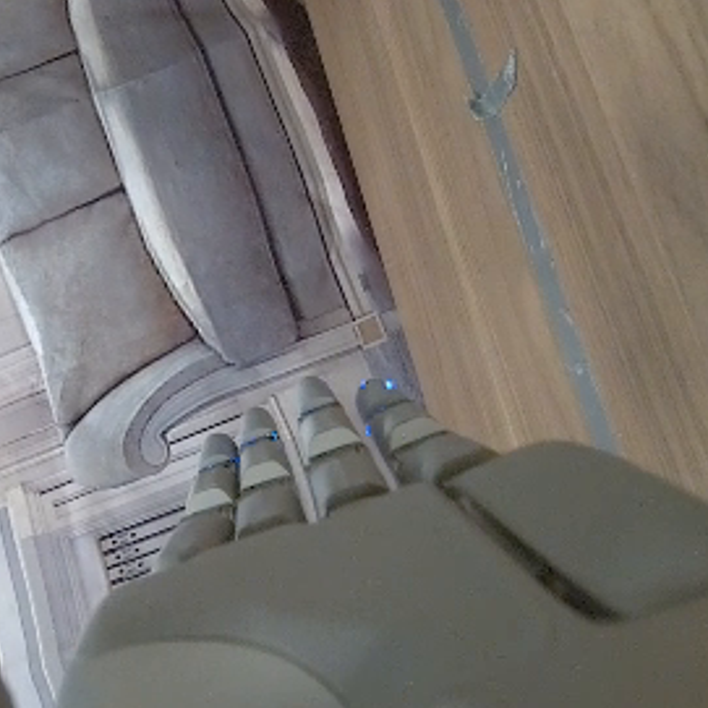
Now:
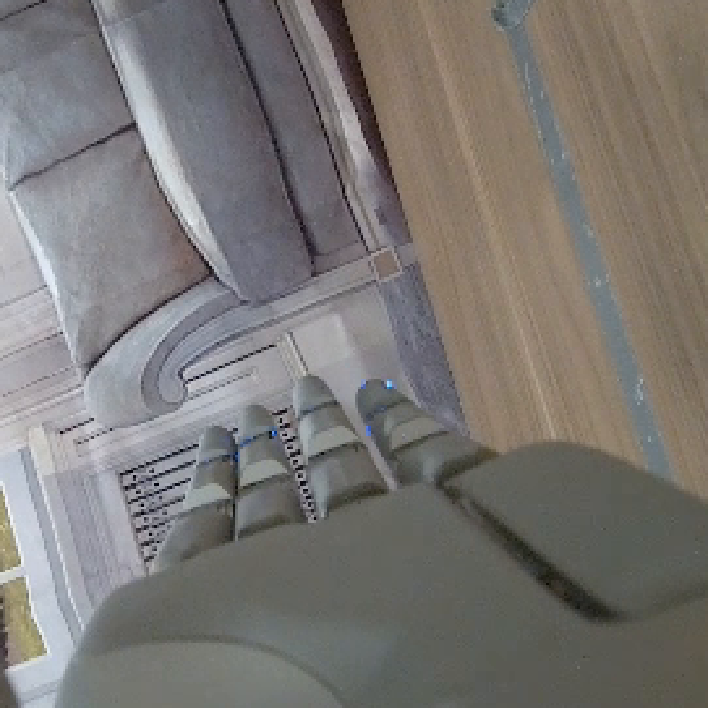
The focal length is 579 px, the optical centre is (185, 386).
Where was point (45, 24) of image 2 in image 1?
[38, 89]
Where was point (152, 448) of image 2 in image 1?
[135, 510]
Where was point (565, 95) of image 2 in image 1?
[541, 185]
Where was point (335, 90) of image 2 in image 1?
[320, 158]
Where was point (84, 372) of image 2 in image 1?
[66, 431]
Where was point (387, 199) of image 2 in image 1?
[371, 266]
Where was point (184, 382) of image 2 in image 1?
[167, 444]
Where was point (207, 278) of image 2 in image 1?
[192, 339]
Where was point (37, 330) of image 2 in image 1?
[20, 387]
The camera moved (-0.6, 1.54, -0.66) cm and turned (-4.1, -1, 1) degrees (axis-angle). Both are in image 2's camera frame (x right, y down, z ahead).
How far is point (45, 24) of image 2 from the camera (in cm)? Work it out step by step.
In image 1: (38, 89)
Lens distortion: small, but non-square pixels can throw off triangulation
Estimated depth ≈ 61.6 cm
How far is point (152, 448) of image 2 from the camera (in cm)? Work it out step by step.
In image 1: (135, 510)
Lens distortion: small, but non-square pixels can throw off triangulation
Estimated depth ≈ 57.5 cm
